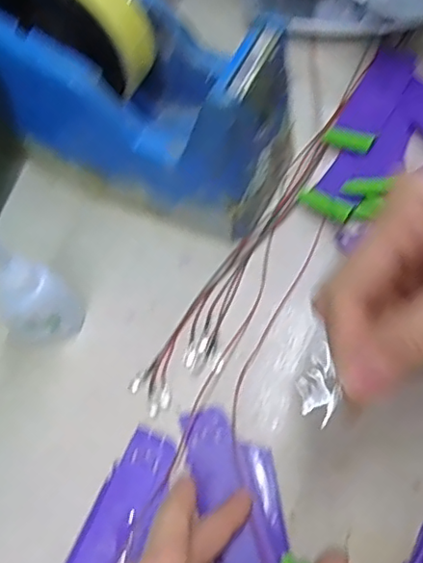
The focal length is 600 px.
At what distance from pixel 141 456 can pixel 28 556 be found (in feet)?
0.216

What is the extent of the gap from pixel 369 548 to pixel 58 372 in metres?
0.169

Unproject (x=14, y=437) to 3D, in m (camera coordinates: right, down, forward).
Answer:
(-0.095, 0.076, 0.283)

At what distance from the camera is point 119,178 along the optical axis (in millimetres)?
322

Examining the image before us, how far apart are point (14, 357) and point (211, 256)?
0.115m

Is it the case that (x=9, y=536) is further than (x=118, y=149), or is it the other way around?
(x=118, y=149)

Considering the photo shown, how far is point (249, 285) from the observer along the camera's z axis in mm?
317

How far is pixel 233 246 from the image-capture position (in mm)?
324

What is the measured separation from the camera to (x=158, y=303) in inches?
12.31

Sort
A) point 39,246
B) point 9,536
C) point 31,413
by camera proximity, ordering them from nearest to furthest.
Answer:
point 9,536 < point 31,413 < point 39,246

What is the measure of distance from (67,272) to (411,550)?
21.7 centimetres

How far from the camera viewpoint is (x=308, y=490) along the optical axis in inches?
10.61

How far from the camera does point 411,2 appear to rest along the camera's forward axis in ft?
1.138

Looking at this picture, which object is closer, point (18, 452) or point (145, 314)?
point (18, 452)

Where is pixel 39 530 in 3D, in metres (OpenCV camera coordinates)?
(-0.078, 0.113, 0.261)

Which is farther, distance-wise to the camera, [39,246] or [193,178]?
[39,246]

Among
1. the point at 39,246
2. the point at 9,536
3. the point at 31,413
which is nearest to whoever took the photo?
the point at 9,536

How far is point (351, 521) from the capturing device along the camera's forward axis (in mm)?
264

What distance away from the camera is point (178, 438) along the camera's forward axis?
0.282m

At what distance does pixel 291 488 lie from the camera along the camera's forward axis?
26.9cm

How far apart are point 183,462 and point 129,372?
0.052m

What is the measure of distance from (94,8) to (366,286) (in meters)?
0.166

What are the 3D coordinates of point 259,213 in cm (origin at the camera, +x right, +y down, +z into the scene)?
(2.7, -3.7, 33.5)
